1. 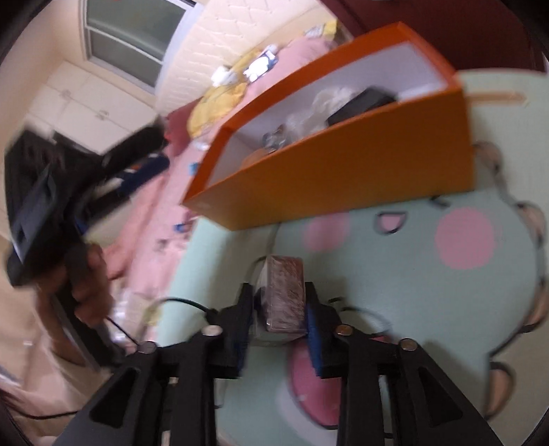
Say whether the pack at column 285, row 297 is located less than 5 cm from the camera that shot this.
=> No.
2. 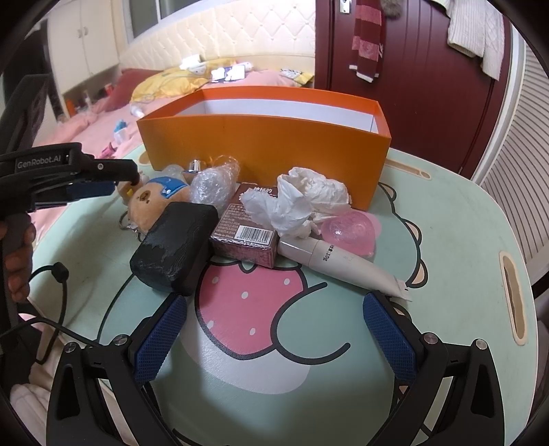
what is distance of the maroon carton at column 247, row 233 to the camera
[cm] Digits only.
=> 12.4
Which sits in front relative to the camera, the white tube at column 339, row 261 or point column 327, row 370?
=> point column 327, row 370
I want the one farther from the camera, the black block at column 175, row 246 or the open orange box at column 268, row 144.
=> open orange box
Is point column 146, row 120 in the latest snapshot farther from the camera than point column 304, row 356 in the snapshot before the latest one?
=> Yes.
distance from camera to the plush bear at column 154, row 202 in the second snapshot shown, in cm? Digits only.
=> 13.5
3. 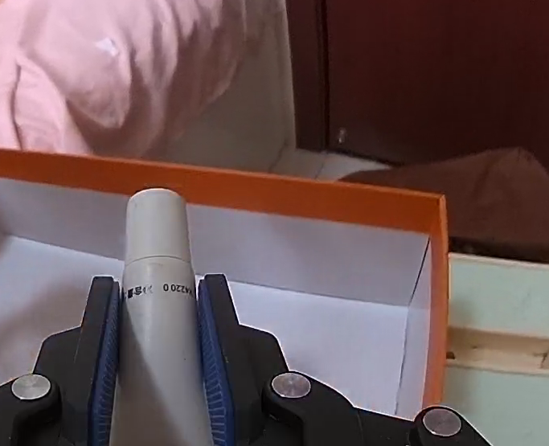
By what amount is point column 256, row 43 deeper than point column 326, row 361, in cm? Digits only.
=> 66.3
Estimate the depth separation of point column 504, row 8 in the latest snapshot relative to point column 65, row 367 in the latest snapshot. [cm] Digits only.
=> 61.1
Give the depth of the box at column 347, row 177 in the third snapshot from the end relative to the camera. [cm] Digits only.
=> 10.5
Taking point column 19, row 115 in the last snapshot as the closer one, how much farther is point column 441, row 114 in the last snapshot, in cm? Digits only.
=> 46.3
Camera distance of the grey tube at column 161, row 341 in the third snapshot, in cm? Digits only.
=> 10.2
